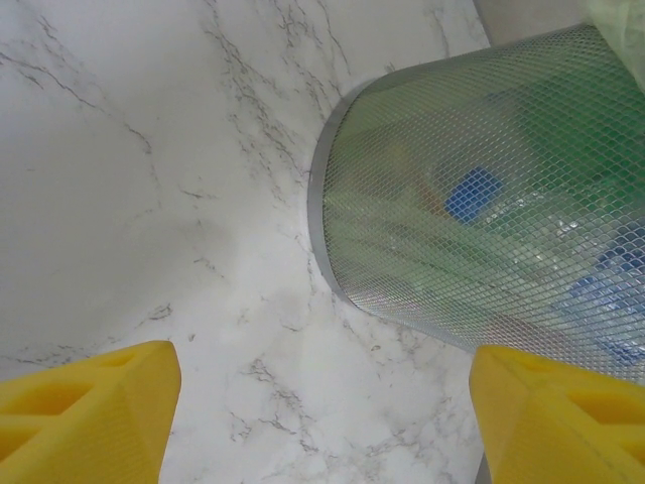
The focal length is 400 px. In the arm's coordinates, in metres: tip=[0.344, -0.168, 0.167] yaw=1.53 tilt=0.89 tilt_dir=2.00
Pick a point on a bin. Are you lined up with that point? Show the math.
Bin: pixel (433, 202)
Where the gripper would land, going straight down: (101, 263)
Error right in the image: about 0.138 m
Error up in the image: about 0.031 m
Image right, in the arm's axes = (cos(yaw), sin(yaw)) = (cos(1.53), sin(1.53)) = (0.041, 0.999)
Image up, in the arm's axes = (-sin(yaw), cos(yaw)) = (-0.999, 0.041)
Move = error right * image right + error up * image up = 0.138 * (0.041, 0.999) + 0.031 * (-0.999, 0.041) = (-0.025, 0.139) m
Target = tip + move = (0.344, -0.168) + (-0.025, 0.139) = (0.319, -0.029) m
Distance to move = sqrt((-0.025)^2 + 0.139^2) = 0.141 m
Lined up (within 0.02 m)? 0.141 >= 0.02, so no
